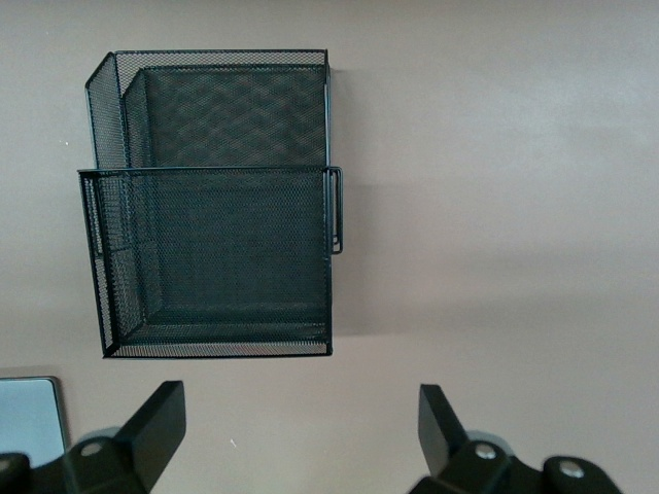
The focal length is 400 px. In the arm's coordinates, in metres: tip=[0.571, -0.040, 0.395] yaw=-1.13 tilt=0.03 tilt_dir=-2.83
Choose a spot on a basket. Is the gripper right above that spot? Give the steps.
Basket: at (213, 189)
Going straight down, the gripper lands at: (322, 251)
Gap right in the image ≈ -0.145 m
Gap up in the image ≈ 0.086 m
Image right, in the arm's axes = (cos(yaw), sin(yaw)) = (cos(-1.13), sin(-1.13)) = (0.427, -0.904)
Image up, in the arm's axes = (-sin(yaw), cos(yaw)) = (0.904, 0.427)
Move = gap right × image right + gap up × image up = -0.145 × (0.427, -0.904) + 0.086 × (0.904, 0.427) = (0.016, 0.168) m
Goal = tip + move = (0.571, -0.040) + (0.016, 0.168) = (0.587, 0.128) m
Length of the move = √(0.016² + 0.168²) = 0.169 m
Lined up (within 0.02 m)? 0.169 ≥ 0.02, so no
